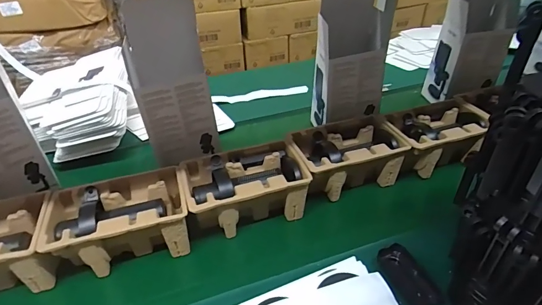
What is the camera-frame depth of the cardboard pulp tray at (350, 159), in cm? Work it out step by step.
Opposite edges: (307, 169), (406, 141)
True size parallel to the image plane ≈ 21.8 cm
Size in pixels = √((406 - 307)² + (169 - 141)²) = 103 px
Focal length ≈ 350 px
Depth = focal length × true size / size in pixels = 350 × 21.8 / 103 = 74.1 cm
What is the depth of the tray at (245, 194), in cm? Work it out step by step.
Opposite edges: (186, 203), (311, 175)
True size parallel to the image plane ≈ 24.9 cm
Size in pixels = √((311 - 186)² + (203 - 175)²) = 128 px
Depth = focal length × true size / size in pixels = 350 × 24.9 / 128 = 68.1 cm
